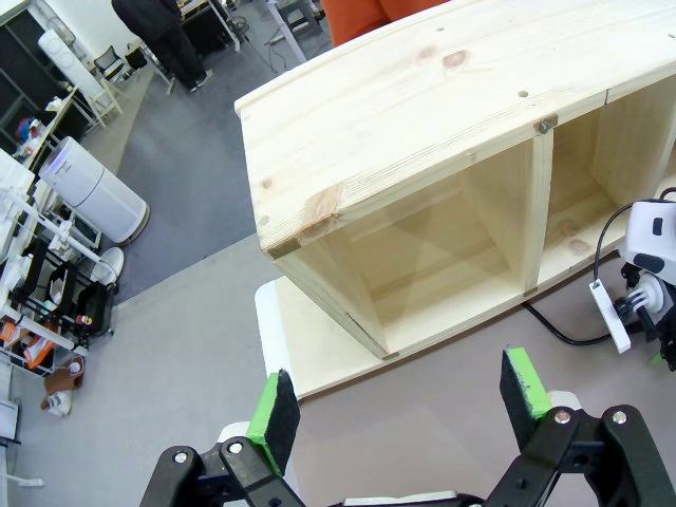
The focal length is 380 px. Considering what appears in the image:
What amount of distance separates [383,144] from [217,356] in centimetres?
163.6

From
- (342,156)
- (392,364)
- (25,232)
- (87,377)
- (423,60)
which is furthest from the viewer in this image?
(87,377)

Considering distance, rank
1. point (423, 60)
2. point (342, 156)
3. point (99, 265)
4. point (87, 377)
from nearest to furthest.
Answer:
point (342, 156) → point (423, 60) → point (87, 377) → point (99, 265)

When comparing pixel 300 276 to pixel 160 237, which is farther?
pixel 160 237

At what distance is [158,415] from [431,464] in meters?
1.650

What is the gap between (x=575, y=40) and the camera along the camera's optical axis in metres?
0.234

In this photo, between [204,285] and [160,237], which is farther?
[160,237]

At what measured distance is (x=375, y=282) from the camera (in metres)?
0.508

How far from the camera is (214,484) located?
0.083m

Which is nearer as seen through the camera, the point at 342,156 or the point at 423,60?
the point at 342,156

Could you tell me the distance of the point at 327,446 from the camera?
489 millimetres

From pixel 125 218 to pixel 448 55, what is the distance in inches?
99.07

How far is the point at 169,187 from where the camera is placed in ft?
8.324

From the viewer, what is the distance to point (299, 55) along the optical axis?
2.417m

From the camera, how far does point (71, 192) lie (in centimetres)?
191.2

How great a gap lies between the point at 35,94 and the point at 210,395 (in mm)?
4066

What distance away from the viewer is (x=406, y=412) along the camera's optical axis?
475 mm

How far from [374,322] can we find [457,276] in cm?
12.5

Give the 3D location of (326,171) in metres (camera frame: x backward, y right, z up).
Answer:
(-0.254, -0.007, 0.059)

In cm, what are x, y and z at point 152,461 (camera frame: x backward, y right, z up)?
(-151.5, -89.5, -97.5)

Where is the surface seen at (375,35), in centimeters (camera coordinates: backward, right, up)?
(-31.7, 3.5, 21.1)

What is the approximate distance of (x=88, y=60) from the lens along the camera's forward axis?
368.5 cm

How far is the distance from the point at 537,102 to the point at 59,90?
5.063 metres
